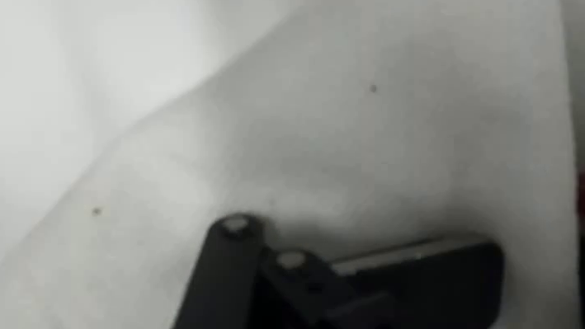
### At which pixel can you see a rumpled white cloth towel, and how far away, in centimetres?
361,144, 14.4 cm

